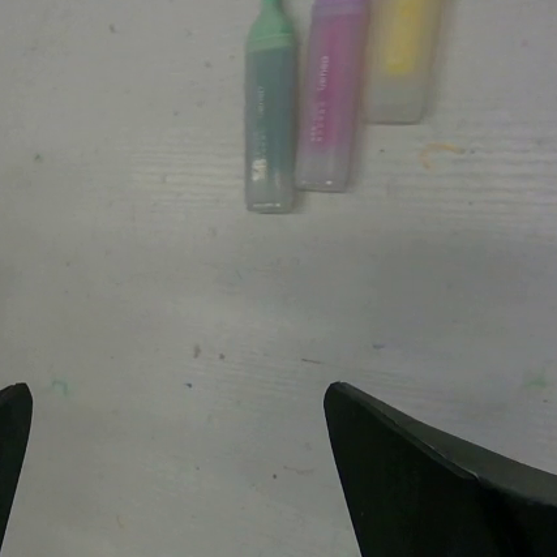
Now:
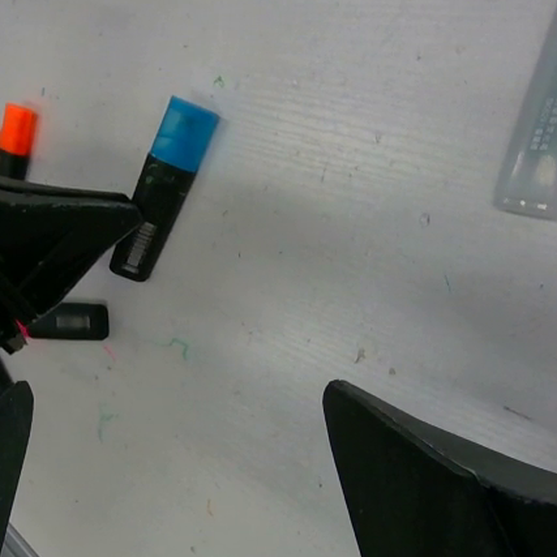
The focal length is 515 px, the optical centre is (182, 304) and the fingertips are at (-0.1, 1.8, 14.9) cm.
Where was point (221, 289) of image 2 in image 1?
[81, 327]
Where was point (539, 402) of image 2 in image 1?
[322, 348]
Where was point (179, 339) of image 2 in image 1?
[58, 380]
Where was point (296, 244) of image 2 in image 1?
[128, 275]
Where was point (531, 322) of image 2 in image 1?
[299, 290]
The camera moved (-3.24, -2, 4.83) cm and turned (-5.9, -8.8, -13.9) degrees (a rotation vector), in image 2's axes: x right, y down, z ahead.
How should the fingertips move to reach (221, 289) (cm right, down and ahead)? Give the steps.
Same point in image 1: (81, 327)
Lens distortion: small
With the camera's turn undone = (81, 327) rotated by (5.9, 8.8, 13.9) degrees = (164, 259)
Parallax in x = 164 - 221 = -57 px
Pixels from centre = 164 - 182 = -18 px
Depth = (focal length * move right - pixels from centre * move ahead) / parallax = (515 * (-3.24) - (-18) * 4.83) / (-57) = (-1668.6 - (-86.94)) / (-57) = -1581.66 / (-57) = 27.7 cm
Right of the camera = (x - centre x) * depth / focal length = (221 - 182) * 27.7 / 515 = 2.1 cm
Down from the camera = (y - centre y) * depth / focal length = (289 - 304) * 27.7 / 515 = -0.8 cm
From the fingertips = (right, down, depth) - fingertips = (2.1, -0.8, 27.7) - (-0.1, 1.8, 14.9) = (2.2, -2.6, 12.8) cm
Between the fingers? no
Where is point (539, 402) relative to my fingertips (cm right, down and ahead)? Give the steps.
Same point in image 1: (322, 348)
Lens distortion: small
With the camera's turn undone = (322, 348) rotated by (5.9, 8.8, 13.9) degrees = (400, 340)
Parallax in x = 400 - 539 = -139 px
Pixels from centre = 400 - 182 = 218 px
Depth = (focal length * move right - pixels from centre * move ahead) / parallax = (515 * (-3.24) - 218 * 4.83) / (-139) = (-1668.6 - 1052.94) / (-139) = -2721.54 / (-139) = 19.6 cm
Right of the camera: about 13.8 cm
Down from the camera: about 3.8 cm
From the fingertips = (right, down, depth) - fingertips = (13.8, 3.8, 19.6) - (-0.1, 1.8, 14.9) = (13.9, 2.0, 4.7) cm
Between the fingers? no
